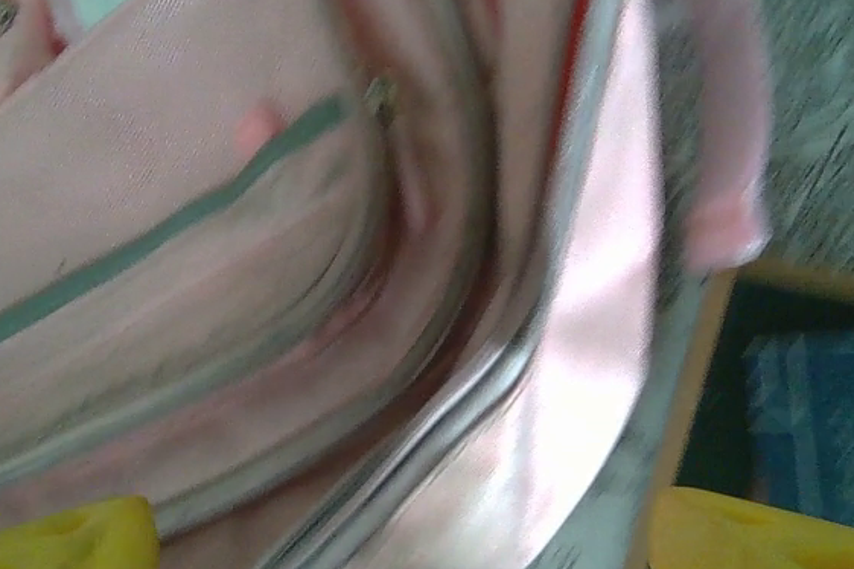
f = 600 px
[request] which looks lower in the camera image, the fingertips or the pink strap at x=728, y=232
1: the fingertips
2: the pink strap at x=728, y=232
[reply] 1: the fingertips
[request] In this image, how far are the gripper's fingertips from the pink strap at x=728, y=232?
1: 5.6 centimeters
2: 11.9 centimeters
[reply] 2: 11.9 centimeters
